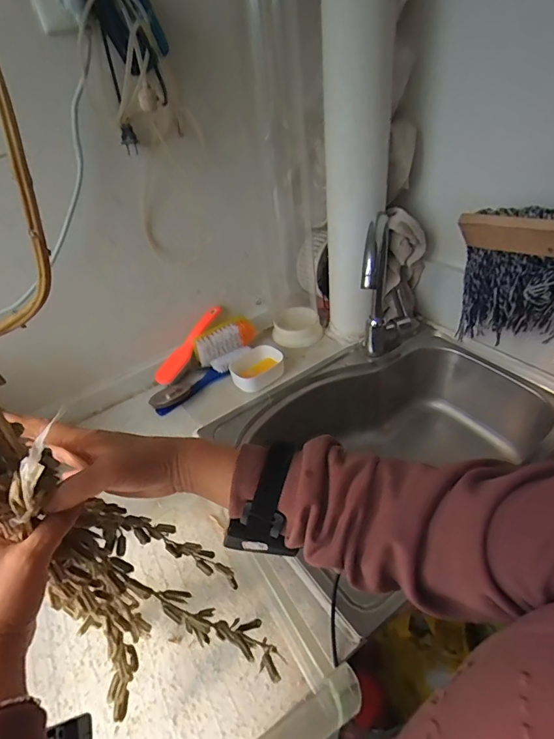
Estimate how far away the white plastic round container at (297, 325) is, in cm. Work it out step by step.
Opposite edges: (272, 329), (323, 329)
True size ≈ 11.3 cm
Apparent size = 323 - 272 = 51 px
Focal length ≈ 430 px
Depth = focal length * true size / apparent size = 430 * 11.3 / 51 = 95.3 cm
